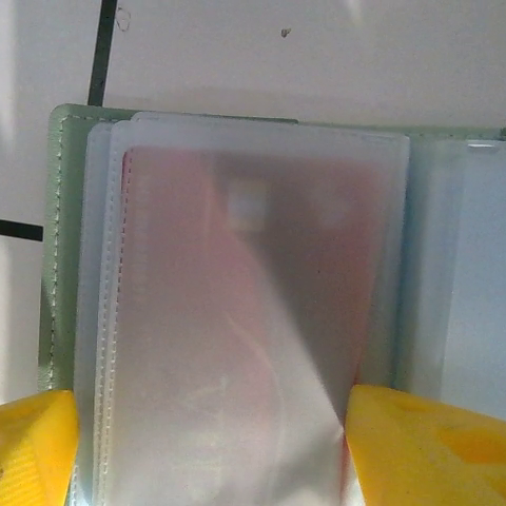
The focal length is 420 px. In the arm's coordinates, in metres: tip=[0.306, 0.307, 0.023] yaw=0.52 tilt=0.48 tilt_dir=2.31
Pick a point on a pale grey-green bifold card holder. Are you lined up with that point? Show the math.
Pale grey-green bifold card holder: pixel (59, 265)
Where the gripper would land: (211, 411)
Error right in the picture ~ -0.034 m
Error up in the picture ~ 0.033 m
Picture right, in the arm's axes = (cos(yaw), sin(yaw)) = (cos(0.52), sin(0.52)) = (0.868, 0.497)
Picture up, in the arm's axes = (-sin(yaw), cos(yaw)) = (-0.497, 0.868)
Move = error right * picture right + error up * picture up = -0.034 * (0.868, 0.497) + 0.033 * (-0.497, 0.868) = (-0.046, 0.012) m
New position = tip + move = (0.306, 0.307) + (-0.046, 0.012) = (0.260, 0.319) m
Distance to move = sqrt((-0.046)**2 + 0.012**2) = 0.048 m
Lined up (within 0.02 m)? 0.048 >= 0.02, so no
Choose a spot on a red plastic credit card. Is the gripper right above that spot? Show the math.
Red plastic credit card: pixel (234, 316)
Where the gripper would land: (211, 411)
Error right in the picture ~ 0.006 m
Error up in the picture ~ 0.022 m
Picture right, in the arm's axes = (cos(yaw), sin(yaw)) = (cos(0.52), sin(0.52)) = (0.868, 0.497)
Picture up, in the arm's axes = (-sin(yaw), cos(yaw)) = (-0.497, 0.868)
Move = error right * picture right + error up * picture up = 0.006 * (0.868, 0.497) + 0.022 * (-0.497, 0.868) = (-0.006, 0.022) m
New position = tip + move = (0.306, 0.307) + (-0.006, 0.022) = (0.300, 0.329) m
Distance to move = sqrt((-0.006)**2 + 0.022**2) = 0.023 m
Lined up (within 0.02 m)? 0.023 >= 0.02, so no
